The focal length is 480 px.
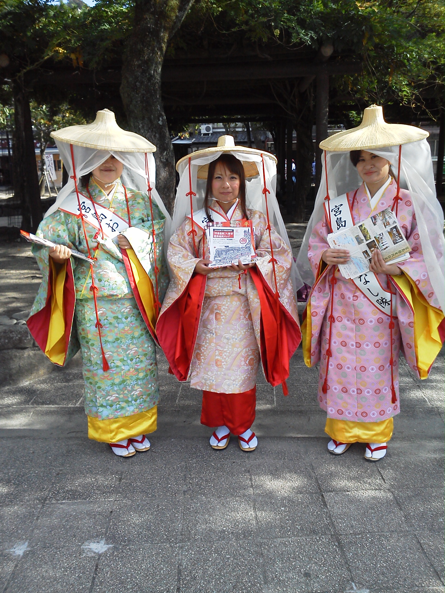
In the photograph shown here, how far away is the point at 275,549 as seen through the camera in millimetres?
1978

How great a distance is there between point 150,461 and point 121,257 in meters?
1.12

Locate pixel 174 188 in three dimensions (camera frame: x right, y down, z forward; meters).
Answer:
(-0.46, -1.03, 4.57)

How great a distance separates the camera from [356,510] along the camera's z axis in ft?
7.22

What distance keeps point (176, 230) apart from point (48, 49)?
487cm

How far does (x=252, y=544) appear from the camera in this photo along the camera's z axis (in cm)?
201

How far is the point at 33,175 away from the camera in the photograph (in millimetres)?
8219

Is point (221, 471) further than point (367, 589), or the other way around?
point (221, 471)

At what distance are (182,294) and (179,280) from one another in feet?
0.25

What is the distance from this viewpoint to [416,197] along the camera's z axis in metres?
2.32

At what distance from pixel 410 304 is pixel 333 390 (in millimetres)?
610

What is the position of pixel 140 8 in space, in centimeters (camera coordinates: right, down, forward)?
(-71, -249, 415)

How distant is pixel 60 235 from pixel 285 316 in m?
1.26

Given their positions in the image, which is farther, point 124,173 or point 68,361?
point 68,361

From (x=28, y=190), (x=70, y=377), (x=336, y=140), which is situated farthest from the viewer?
(x=28, y=190)

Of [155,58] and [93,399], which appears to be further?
[155,58]

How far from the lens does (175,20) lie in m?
4.18

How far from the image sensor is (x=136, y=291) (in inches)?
99.8

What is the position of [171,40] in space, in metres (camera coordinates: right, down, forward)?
(-0.65, -3.25, 6.09)

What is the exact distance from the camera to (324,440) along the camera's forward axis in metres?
2.81

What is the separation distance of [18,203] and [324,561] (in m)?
8.59

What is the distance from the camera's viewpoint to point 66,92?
845 cm

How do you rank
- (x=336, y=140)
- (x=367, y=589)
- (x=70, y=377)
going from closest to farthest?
(x=367, y=589) → (x=336, y=140) → (x=70, y=377)
